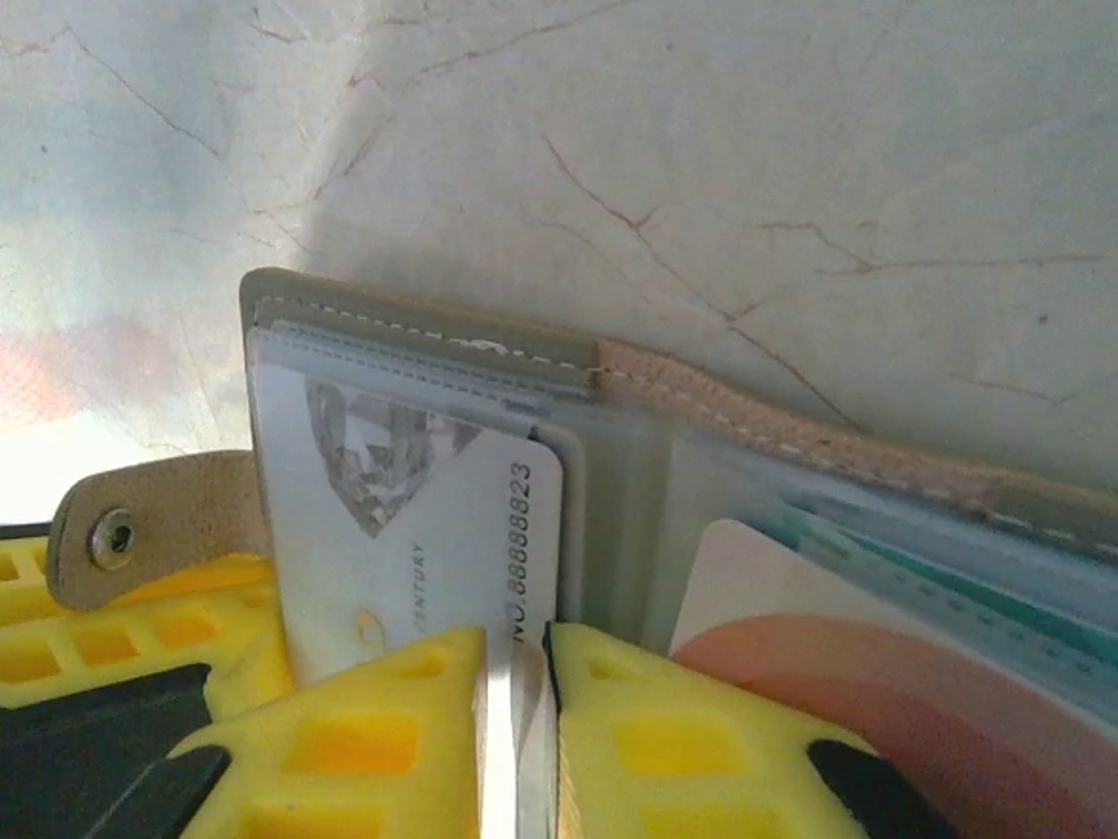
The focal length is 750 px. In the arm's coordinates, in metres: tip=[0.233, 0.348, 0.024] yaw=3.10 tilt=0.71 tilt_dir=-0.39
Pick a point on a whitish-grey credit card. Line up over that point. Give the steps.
Whitish-grey credit card: at (397, 517)
Spot straight below the gripper: (537, 649)
Offset right in the image ~ -0.023 m
Offset up in the image ~ 0.014 m
Image right, in the arm's axes = (cos(yaw), sin(yaw)) = (cos(3.10), sin(3.10)) = (-0.999, 0.042)
Image up, in the arm's axes = (-sin(yaw), cos(yaw)) = (-0.042, -0.999)
Move = offset right * image right + offset up * image up = -0.023 * (-0.999, 0.042) + 0.014 * (-0.042, -0.999) = (0.022, -0.015) m
New position = tip + move = (0.233, 0.348) + (0.022, -0.015) = (0.255, 0.333) m
Length of the move = sqrt(0.022**2 + (-0.015)**2) = 0.027 m
Lined up to begin with (within 0.02 m)? 0.027 >= 0.02, so no
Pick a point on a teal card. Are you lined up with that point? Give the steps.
Teal card: at (993, 596)
Spot straight below the gripper: (537, 649)
Offset right in the image ~ 0.047 m
Offset up in the image ~ 0.023 m
Image right, in the arm's axes = (cos(yaw), sin(yaw)) = (cos(3.10), sin(3.10)) = (-0.999, 0.042)
Image up, in the arm's axes = (-sin(yaw), cos(yaw)) = (-0.042, -0.999)
Move = offset right * image right + offset up * image up = 0.047 * (-0.999, 0.042) + 0.023 * (-0.042, -0.999) = (-0.048, -0.021) m
New position = tip + move = (0.233, 0.348) + (-0.048, -0.021) = (0.185, 0.327) m
Length of the move = sqrt((-0.048)**2 + (-0.021)**2) = 0.052 m
Lined up (within 0.02 m)? 0.052 >= 0.02, so no
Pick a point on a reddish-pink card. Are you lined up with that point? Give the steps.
Reddish-pink card: at (834, 669)
Spot straight below the gripper: (537, 649)
Offset right in the image ~ 0.036 m
Offset up in the image ~ 0.011 m (as if seen from straight overhead; perspective puts the point's pixel below the landing spot)
Image right, in the arm's axes = (cos(yaw), sin(yaw)) = (cos(3.10), sin(3.10)) = (-0.999, 0.042)
Image up, in the arm's axes = (-sin(yaw), cos(yaw)) = (-0.042, -0.999)
Move = offset right * image right + offset up * image up = 0.036 * (-0.999, 0.042) + 0.011 * (-0.042, -0.999) = (-0.036, -0.009) m
New position = tip + move = (0.233, 0.348) + (-0.036, -0.009) = (0.197, 0.339) m
Length of the move = sqrt((-0.036)**2 + (-0.009)**2) = 0.037 m
Lined up (within 0.02 m)? 0.037 >= 0.02, so no
